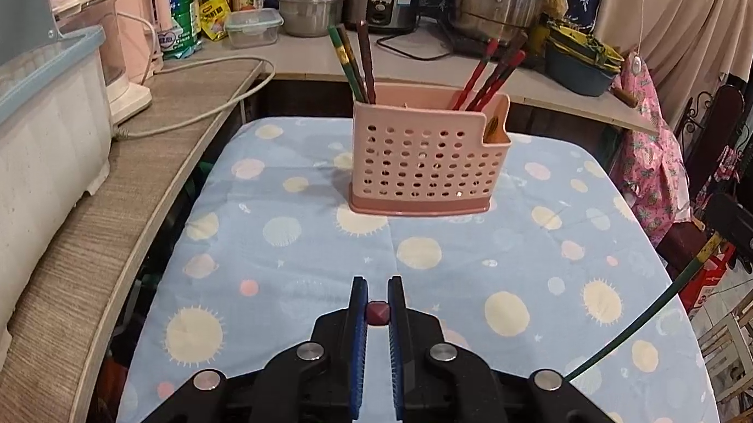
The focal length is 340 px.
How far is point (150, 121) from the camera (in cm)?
42.1
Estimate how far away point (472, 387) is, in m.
0.063
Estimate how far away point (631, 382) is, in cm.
24.9
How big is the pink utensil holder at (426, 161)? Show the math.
Physical size: about 16.0 cm
Opposite edges: (426, 216), (434, 85)
Size in the image = sqrt((434 - 426)^2 + (216 - 85)^2) = 131 px
